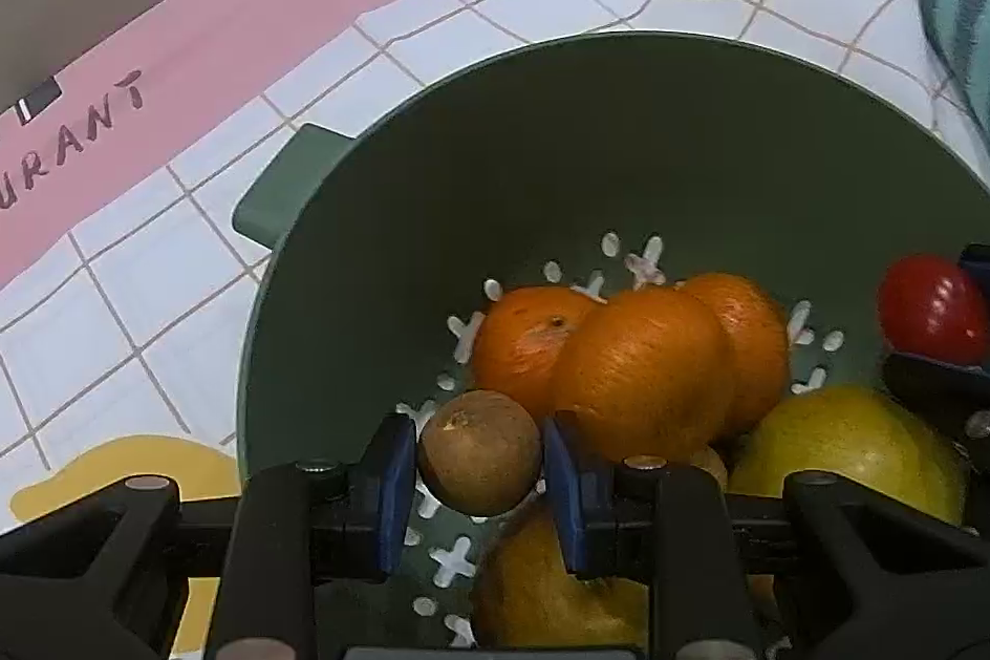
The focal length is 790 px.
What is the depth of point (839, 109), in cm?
19.8
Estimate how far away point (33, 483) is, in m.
0.216
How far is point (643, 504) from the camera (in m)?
0.106
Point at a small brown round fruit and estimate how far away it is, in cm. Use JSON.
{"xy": [481, 451], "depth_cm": 13.5}
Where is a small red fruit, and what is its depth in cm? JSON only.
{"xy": [930, 304], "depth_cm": 16.5}
